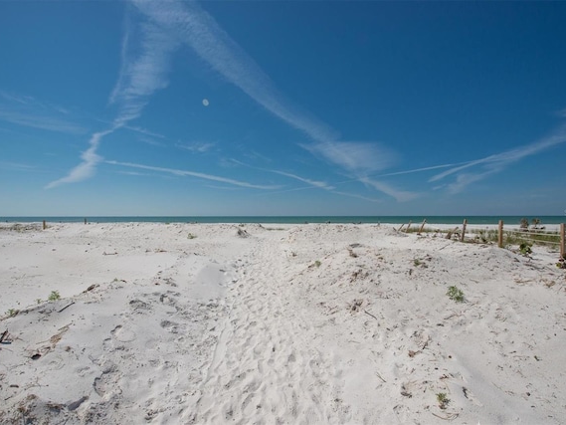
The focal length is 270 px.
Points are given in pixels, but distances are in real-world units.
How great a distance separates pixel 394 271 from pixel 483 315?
2794 mm

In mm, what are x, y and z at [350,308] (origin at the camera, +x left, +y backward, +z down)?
(-1840, -7277, 2633)

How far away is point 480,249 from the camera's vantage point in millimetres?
10642

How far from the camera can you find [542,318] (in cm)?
586

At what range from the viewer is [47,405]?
324cm

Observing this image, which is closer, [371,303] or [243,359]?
[243,359]

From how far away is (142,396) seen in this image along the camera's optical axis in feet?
13.0

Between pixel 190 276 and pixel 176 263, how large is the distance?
2142 mm

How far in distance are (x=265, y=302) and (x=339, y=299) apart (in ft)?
7.47

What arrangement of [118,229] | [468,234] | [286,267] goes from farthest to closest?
1. [118,229]
2. [468,234]
3. [286,267]

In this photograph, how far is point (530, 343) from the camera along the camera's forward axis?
5.15 meters

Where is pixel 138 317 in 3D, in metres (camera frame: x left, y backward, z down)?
(3.22, -5.90, 2.35)

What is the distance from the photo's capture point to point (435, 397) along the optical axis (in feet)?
12.9

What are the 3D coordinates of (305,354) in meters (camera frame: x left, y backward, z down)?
(-0.46, -5.43, 2.92)

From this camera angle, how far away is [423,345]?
533cm

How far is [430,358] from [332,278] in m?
4.47

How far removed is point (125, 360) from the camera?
4548 mm

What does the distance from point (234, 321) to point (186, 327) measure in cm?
121

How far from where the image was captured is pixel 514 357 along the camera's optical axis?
484 cm

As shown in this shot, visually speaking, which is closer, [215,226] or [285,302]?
[285,302]

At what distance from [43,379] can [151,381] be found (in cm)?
141

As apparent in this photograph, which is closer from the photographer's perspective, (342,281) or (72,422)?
(72,422)

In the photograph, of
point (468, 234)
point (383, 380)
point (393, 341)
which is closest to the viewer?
point (383, 380)
